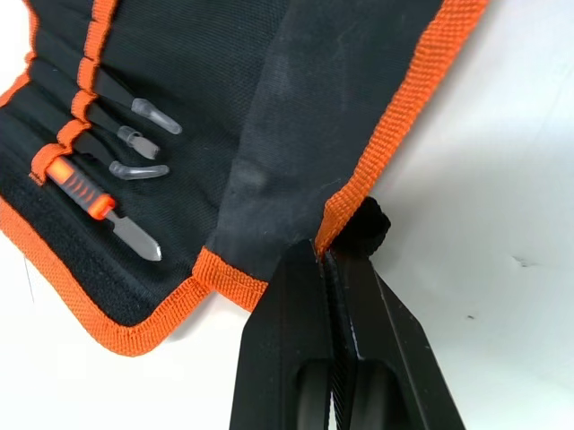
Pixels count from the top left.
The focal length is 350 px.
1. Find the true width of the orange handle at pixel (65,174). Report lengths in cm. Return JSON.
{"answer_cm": 1.1}
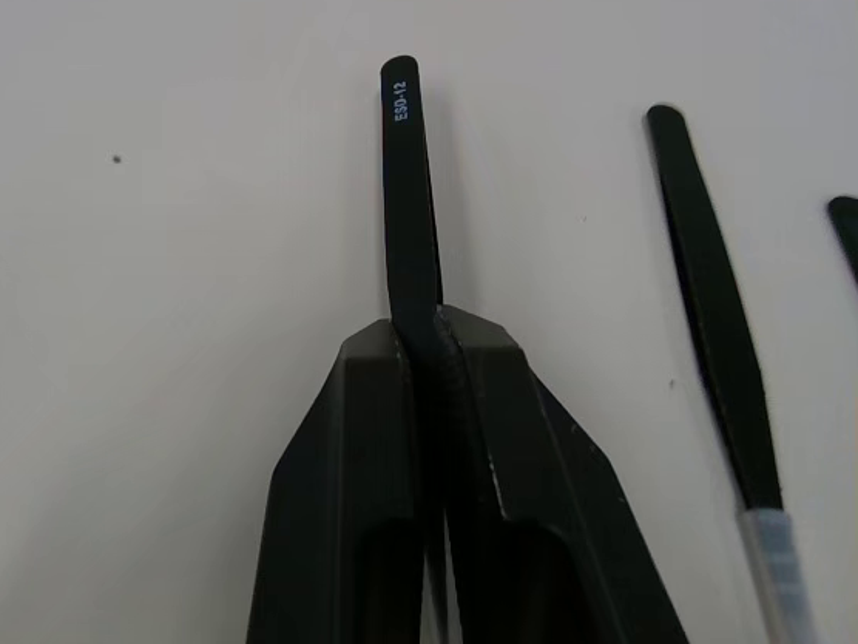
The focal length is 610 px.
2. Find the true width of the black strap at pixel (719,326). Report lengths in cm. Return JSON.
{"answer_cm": 1.0}
